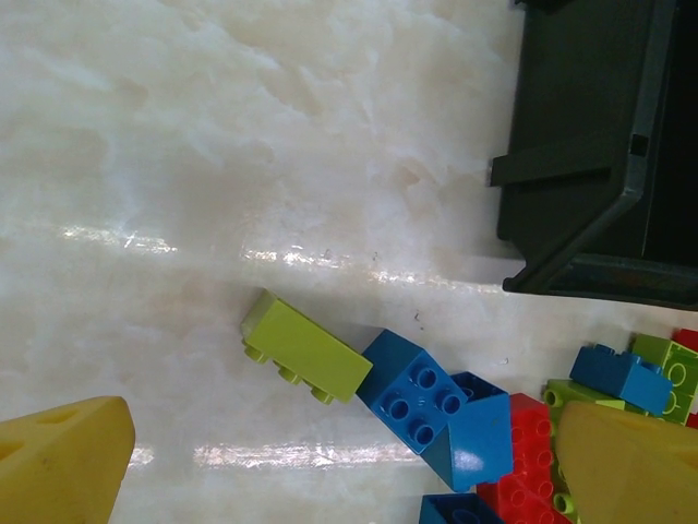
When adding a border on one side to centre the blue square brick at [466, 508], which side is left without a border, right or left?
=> left
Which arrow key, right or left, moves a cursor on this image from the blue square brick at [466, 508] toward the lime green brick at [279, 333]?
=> left
